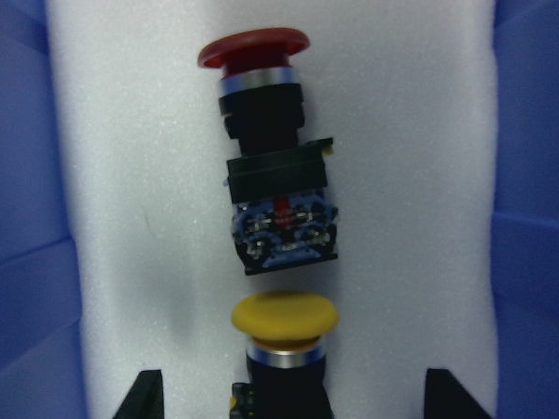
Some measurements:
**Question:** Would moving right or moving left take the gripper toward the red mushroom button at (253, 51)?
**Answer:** Left.

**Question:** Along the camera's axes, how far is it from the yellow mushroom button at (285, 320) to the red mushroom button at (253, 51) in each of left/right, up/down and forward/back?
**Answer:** Left: 1.1 centimetres, up: 8.8 centimetres and back: 1.9 centimetres.

